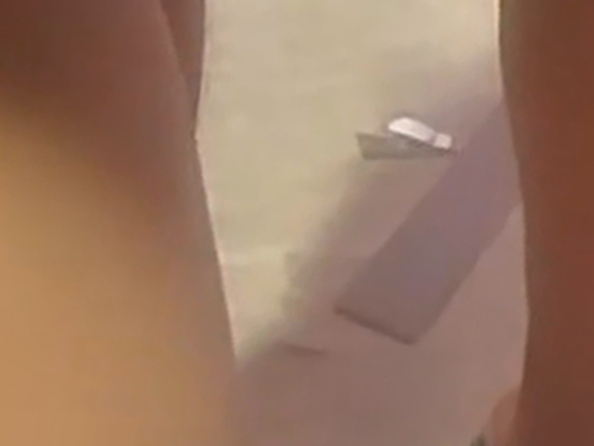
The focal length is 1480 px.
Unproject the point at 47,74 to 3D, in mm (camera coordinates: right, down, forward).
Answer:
(-43, -26, 265)

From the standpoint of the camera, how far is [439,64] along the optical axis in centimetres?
119.8

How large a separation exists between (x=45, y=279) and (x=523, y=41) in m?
0.419

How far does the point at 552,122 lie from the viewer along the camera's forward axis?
644 millimetres

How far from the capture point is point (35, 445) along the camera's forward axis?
0.241 meters

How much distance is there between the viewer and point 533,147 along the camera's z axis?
2.162 ft

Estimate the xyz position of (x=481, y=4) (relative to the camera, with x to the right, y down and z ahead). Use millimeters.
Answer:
(151, -179, 1204)

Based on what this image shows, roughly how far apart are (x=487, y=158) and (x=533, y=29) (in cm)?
42.8

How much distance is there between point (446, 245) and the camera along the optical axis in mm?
1028

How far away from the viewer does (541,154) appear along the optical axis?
2.161ft

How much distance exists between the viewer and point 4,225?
9.56 inches

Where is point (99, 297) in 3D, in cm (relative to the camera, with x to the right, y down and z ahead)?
(-3.2, 1.2, 25.0)

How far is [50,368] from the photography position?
244 millimetres

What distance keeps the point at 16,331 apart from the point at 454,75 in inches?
38.16

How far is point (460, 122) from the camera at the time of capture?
116.3cm
